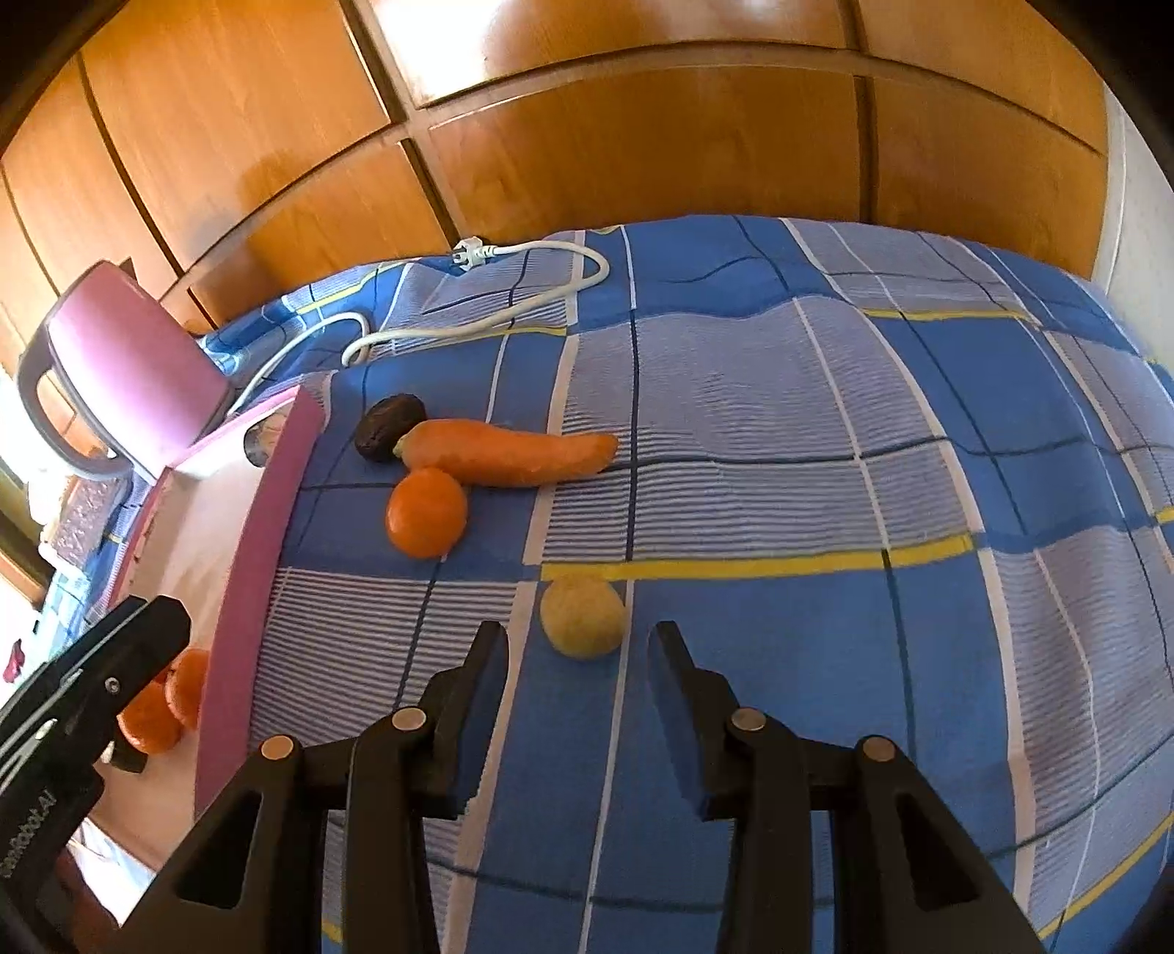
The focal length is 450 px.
object width the carrot seen at [475, 452] (millimetres):
24
the small round yellow-brown fruit seen at [585, 617] grip opening (millimetres):
26
the small round yellow-brown fruit seen at [585, 617]-the carrot seen at [475, 452] closer to camera:
small round yellow-brown fruit
the carrot seen at [475, 452]–the small round yellow-brown fruit seen at [585, 617] distance (millimetres):
89
the blue plaid bedspread seen at [890, 478] camera distance (millimetres):
145
